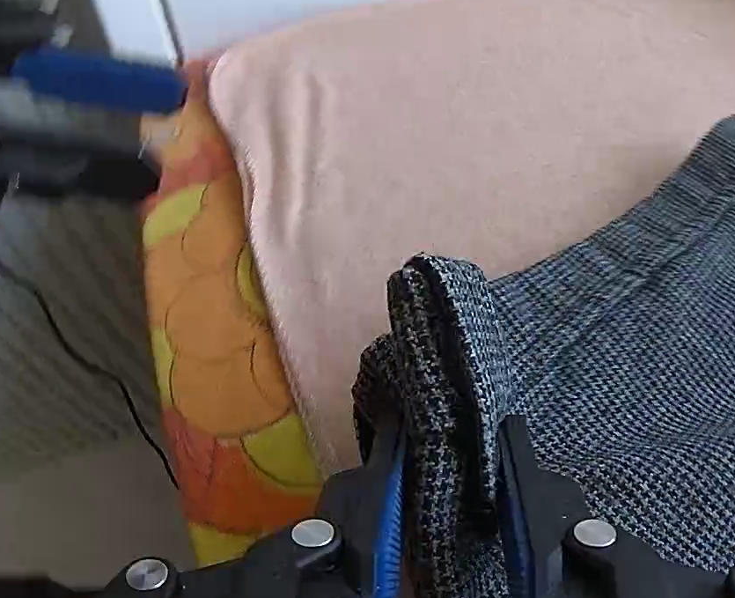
I want to know how far the spot at <501, 41> is from the camera.
30.0cm.
From the viewpoint of this shot, is the spot at <641, 214> under 9cm away?
No.
How far off is the spot at <287, 416> from whoever took this picture?
16.9cm.
Of the spot at <296, 219> and the spot at <723, 281>, which has the smaller depth?
The spot at <723, 281>.
Identify whichever of the spot at <555, 195> and the spot at <628, 328> lies farther from the camera.
The spot at <555, 195>.
